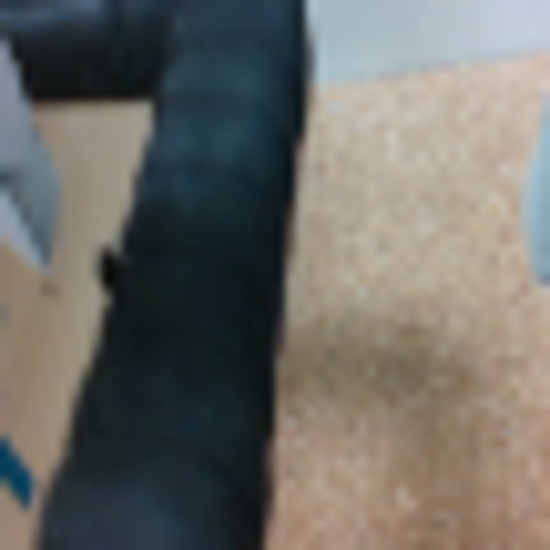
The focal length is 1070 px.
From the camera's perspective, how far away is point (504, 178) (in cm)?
39.3

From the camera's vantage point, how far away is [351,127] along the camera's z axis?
17.28 inches

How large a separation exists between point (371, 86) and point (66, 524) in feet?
1.073

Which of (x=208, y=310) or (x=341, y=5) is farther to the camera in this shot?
(x=341, y=5)

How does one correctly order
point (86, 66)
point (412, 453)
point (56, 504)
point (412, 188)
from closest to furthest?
point (56, 504) → point (86, 66) → point (412, 453) → point (412, 188)

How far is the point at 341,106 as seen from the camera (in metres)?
0.449

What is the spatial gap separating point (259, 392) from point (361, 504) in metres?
0.167

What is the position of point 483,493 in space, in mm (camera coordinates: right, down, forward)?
(61, 64, 313)

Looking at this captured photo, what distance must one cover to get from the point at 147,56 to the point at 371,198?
0.596 feet

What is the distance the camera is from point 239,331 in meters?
0.174

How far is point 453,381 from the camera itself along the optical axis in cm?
34.2

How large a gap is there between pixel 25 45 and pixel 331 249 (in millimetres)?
170

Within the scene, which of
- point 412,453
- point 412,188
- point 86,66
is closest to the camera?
point 86,66

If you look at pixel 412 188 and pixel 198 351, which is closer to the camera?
pixel 198 351

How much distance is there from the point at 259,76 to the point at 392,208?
19.8cm

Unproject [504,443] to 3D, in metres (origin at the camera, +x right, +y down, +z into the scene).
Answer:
(0.069, 0.050, 0.321)

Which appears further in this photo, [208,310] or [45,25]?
[45,25]

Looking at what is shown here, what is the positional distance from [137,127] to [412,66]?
159 millimetres

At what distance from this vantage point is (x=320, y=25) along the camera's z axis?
0.444m

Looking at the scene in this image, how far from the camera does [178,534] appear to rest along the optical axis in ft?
0.490

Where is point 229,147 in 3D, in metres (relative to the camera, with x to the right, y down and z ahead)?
(-0.008, -0.024, 0.198)

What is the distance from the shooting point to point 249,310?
17.7 centimetres

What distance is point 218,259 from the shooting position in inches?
7.13
